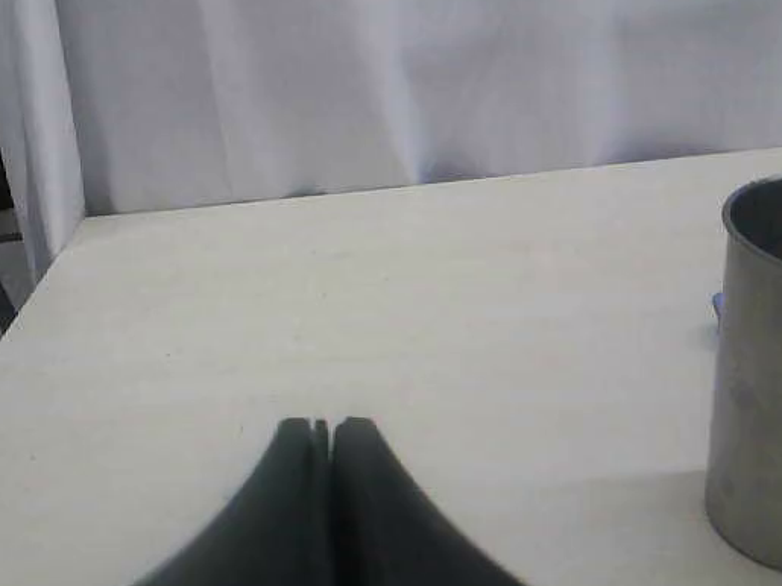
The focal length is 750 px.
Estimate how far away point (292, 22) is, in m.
0.595
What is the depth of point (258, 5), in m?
0.588
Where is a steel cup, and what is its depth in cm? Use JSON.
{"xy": [775, 387], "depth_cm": 25.9}
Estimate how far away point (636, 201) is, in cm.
59.1
